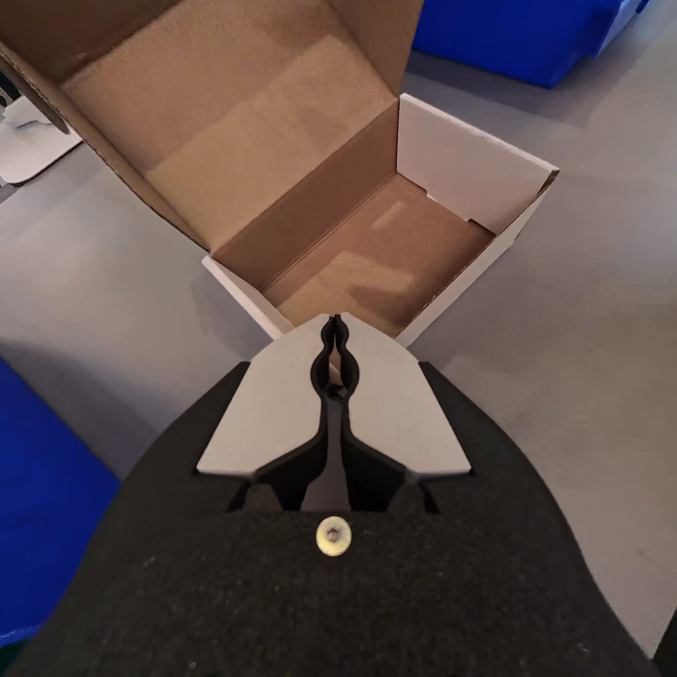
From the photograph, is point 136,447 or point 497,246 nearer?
point 497,246

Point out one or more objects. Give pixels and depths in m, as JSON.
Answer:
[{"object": "blue bin", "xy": [531, 33], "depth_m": 0.212}, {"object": "white mailer box", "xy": [472, 165], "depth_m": 0.166}]

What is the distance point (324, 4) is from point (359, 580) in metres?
0.24

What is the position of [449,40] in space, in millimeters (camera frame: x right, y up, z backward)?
(98, 264, -252)

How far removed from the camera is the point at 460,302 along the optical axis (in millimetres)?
181

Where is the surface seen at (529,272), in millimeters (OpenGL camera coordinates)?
(121, 42, -180)

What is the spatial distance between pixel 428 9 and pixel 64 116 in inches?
11.79

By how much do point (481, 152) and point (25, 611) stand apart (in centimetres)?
25.7

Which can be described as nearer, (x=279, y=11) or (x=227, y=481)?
(x=227, y=481)

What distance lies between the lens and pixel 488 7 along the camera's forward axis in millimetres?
217

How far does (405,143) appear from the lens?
0.626 ft

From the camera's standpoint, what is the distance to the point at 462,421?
0.244ft

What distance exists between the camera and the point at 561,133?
0.21m

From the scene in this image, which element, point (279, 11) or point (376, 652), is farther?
point (279, 11)

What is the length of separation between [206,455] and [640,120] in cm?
34.1

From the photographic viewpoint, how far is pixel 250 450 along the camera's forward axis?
67 millimetres

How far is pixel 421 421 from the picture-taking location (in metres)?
0.07

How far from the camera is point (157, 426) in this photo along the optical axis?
7.25 inches
